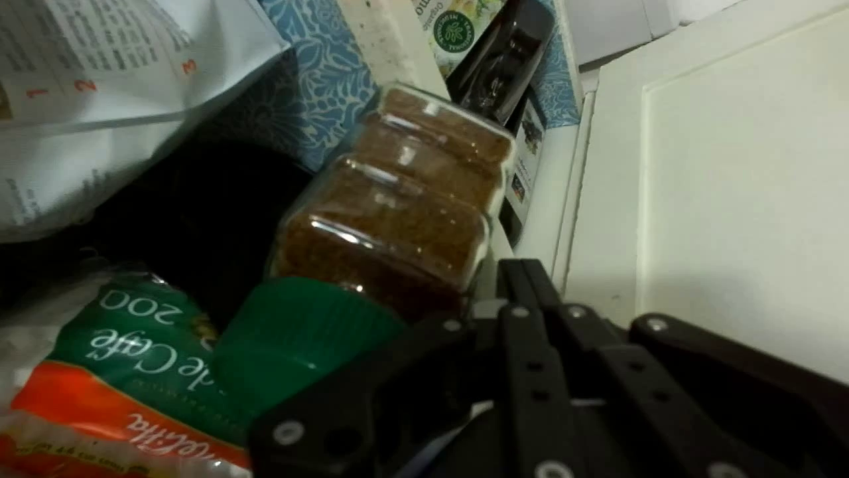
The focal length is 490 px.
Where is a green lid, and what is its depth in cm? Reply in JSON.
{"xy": [305, 324], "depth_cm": 12.5}
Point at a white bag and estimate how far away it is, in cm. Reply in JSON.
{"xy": [122, 68], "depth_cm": 13.6}
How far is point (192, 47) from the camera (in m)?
0.15
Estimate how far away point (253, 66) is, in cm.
17.5
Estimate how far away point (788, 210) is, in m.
0.25
